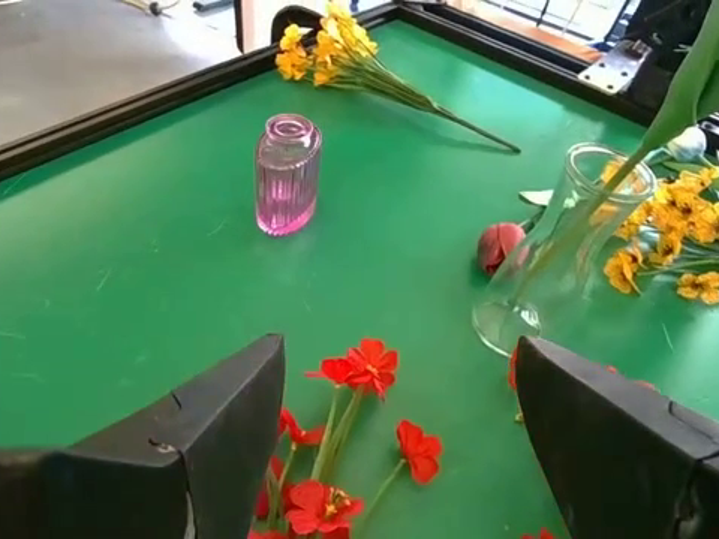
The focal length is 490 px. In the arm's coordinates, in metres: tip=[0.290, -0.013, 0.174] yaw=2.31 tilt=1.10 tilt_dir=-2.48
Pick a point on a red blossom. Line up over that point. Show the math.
Red blossom: pixel (421, 448)
Going straight down, the gripper lands: below the picture
Gap right in the picture ≈ 0.060 m
Gap up in the picture ≈ 0.054 m
Picture right, in the arm's axes = (cos(yaw), sin(yaw)) = (cos(2.31), sin(2.31)) = (-0.674, 0.739)
Picture up, in the arm's axes = (-sin(yaw), cos(yaw)) = (-0.739, -0.674)
Move = gap right · picture right + gap up · picture up = 0.060 · (-0.674, 0.739) + 0.054 · (-0.739, -0.674) = (-0.080, 0.008) m
Target = tip + move = (0.290, -0.013) + (-0.080, 0.008) = (0.210, -0.005) m
Length of the move = √((-0.080)² + 0.008²) = 0.080 m
Already lined up (within 0.02 m)? 0.080 ≥ 0.02, so no
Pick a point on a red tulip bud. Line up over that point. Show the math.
Red tulip bud: pixel (502, 237)
Going straight down, the gripper lands: below the picture
Gap right in the picture ≈ 0.140 m
Gap up in the picture ≈ 0.222 m
Picture right, in the arm's axes = (cos(yaw), sin(yaw)) = (cos(2.31), sin(2.31)) = (-0.674, 0.739)
Picture up, in the arm's axes = (-sin(yaw), cos(yaw)) = (-0.739, -0.674)
Move = gap right · picture right + gap up · picture up = 0.140 · (-0.674, 0.739) + 0.222 · (-0.739, -0.674) = (-0.258, -0.046) m
Target = tip + move = (0.290, -0.013) + (-0.258, -0.046) = (0.032, -0.059) m
Length of the move = √((-0.258)² + (-0.046)²) = 0.262 m
Already lined up (within 0.02 m)? 0.262 ≥ 0.02, so no
